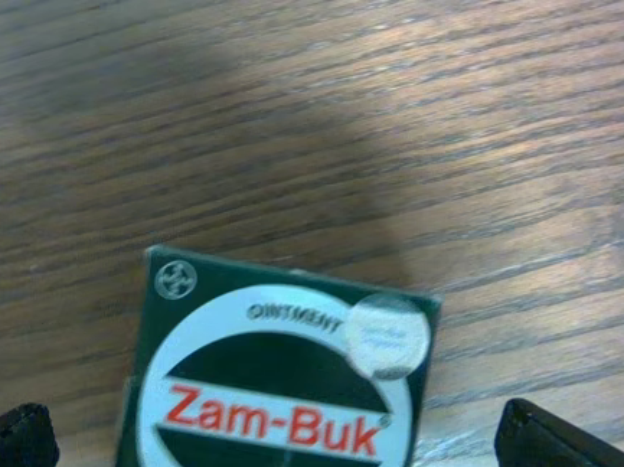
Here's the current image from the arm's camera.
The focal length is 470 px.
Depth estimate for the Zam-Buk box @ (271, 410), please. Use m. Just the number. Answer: 0.094
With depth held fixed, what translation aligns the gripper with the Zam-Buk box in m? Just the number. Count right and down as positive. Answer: [0.002, -0.004]
